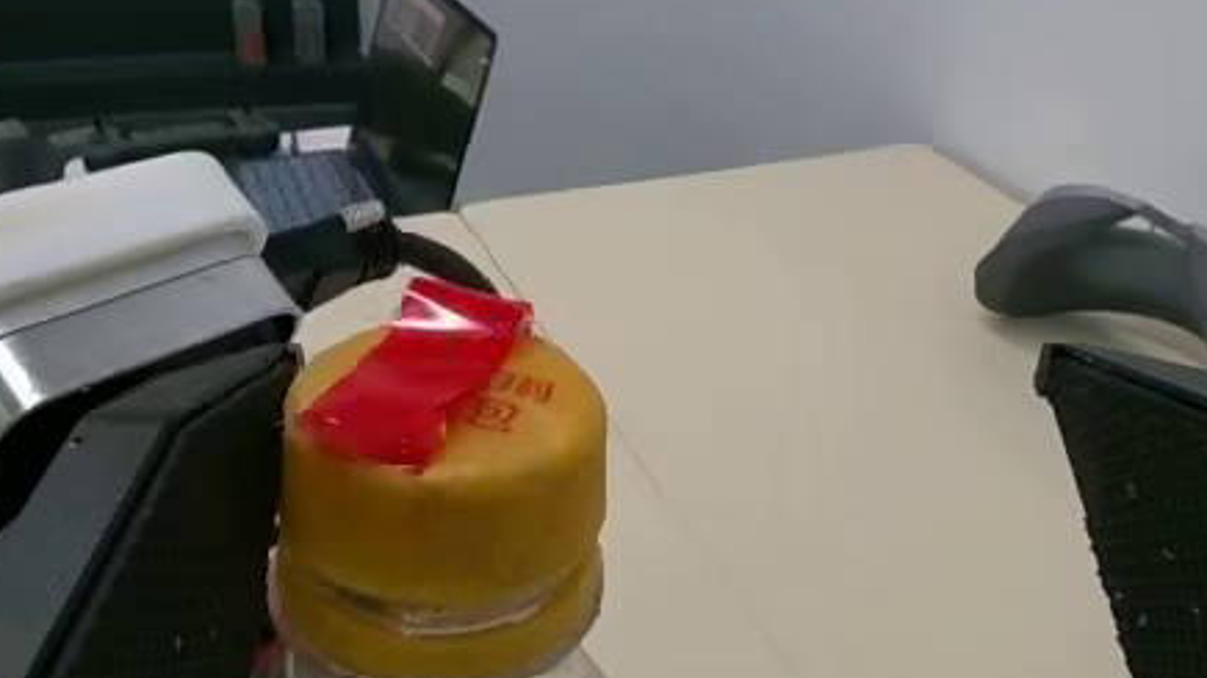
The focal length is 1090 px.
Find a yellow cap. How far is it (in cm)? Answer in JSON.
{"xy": [452, 574], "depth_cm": 8.6}
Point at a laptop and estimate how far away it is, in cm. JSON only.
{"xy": [377, 153], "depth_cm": 95.6}
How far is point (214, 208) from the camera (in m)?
0.124
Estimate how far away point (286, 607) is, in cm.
9.2
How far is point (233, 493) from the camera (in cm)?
8.4
